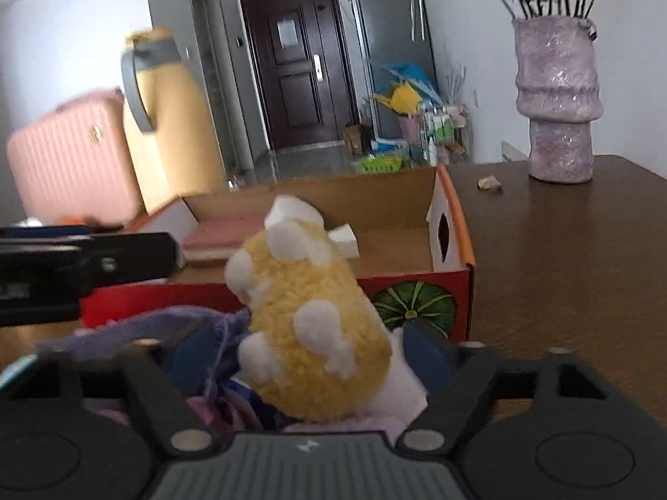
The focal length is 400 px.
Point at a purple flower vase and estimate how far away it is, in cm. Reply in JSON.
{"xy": [558, 78], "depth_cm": 42.9}
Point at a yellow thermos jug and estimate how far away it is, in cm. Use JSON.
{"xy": [171, 133], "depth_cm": 53.2}
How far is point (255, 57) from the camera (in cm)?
463.0
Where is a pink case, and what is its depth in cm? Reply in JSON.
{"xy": [70, 162], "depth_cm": 60.9}
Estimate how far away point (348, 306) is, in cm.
15.3
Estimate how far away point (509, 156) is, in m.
1.34
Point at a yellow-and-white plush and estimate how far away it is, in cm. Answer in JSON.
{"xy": [318, 357], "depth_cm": 14.2}
